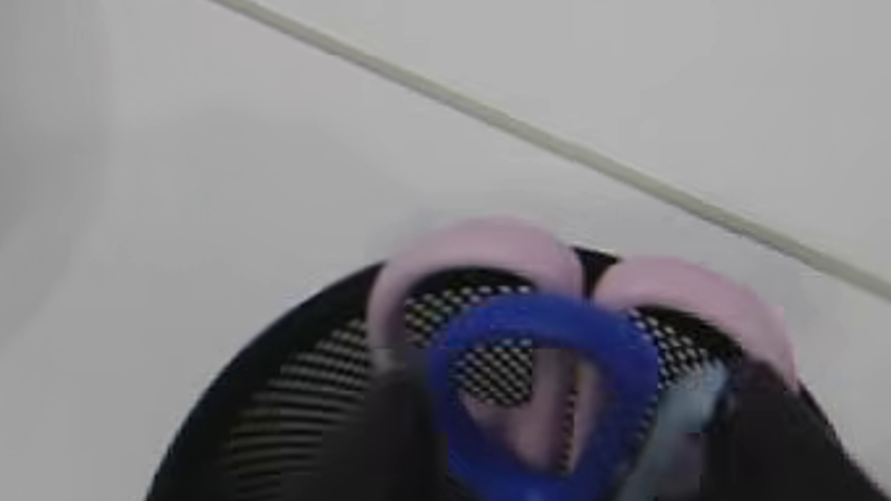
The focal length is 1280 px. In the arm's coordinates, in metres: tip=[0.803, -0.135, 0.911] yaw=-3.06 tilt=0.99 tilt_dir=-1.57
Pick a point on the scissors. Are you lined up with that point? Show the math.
Scissors: pixel (535, 444)
Going straight down, the gripper lands at: (533, 497)
Error right in the picture ≈ 0.000 m
Error up in the picture ≈ 0.006 m
Picture right, in the arm's axes = (cos(yaw), sin(yaw)) = (cos(-3.06), sin(-3.06)) = (-0.997, -0.082)
Picture up, in the arm's axes = (-sin(yaw), cos(yaw)) = (0.082, -0.997)
Move = error right × picture right + error up × picture up = 0.000 × (-0.997, -0.082) + 0.006 × (0.082, -0.997) = (0.000, -0.006) m
Target = tip + move = (0.803, -0.135) + (0.000, -0.006) = (0.803, -0.141) m
Distance to move = √(0.000² + (-0.006)²) = 0.006 m
Lined up (within 0.02 m)? 0.006 < 0.02, so yes
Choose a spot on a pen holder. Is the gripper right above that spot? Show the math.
Pen holder: pixel (263, 434)
Going straight down, the gripper lands at: (533, 497)
Error right in the picture ≈ -0.031 m
Error up in the picture ≈ 0.010 m
Picture right, in the arm's axes = (cos(yaw), sin(yaw)) = (cos(-3.06), sin(-3.06)) = (-0.997, -0.082)
Picture up, in the arm's axes = (-sin(yaw), cos(yaw)) = (0.082, -0.997)
Move = error right × picture right + error up × picture up = -0.031 × (-0.997, -0.082) + 0.010 × (0.082, -0.997) = (0.032, -0.007) m
Target = tip + move = (0.803, -0.135) + (0.032, -0.007) = (0.835, -0.142) m
Distance to move = √(0.032² + (-0.007)²) = 0.033 m
Lined up (within 0.02 m)? 0.033 ≥ 0.02, so no
